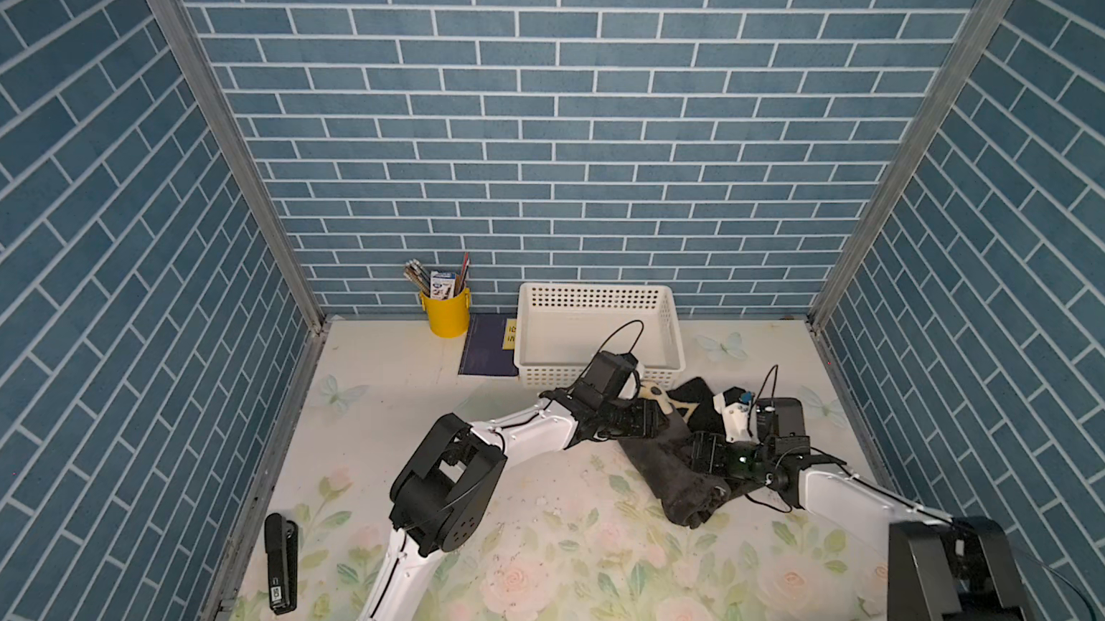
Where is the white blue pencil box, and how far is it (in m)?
(443, 284), 1.072 m
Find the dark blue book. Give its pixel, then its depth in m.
(486, 330), 1.197 m
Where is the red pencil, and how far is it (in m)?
(466, 262), 1.129 m
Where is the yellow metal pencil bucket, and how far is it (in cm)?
(448, 318), 116.5 cm
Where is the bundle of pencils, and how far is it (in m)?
(412, 269), 1.074 m
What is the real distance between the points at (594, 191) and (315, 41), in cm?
51.8
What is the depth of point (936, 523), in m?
0.49
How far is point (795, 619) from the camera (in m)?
0.83
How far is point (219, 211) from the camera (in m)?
0.93
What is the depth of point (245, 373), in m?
0.98
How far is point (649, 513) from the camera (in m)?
0.93
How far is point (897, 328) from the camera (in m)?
1.00
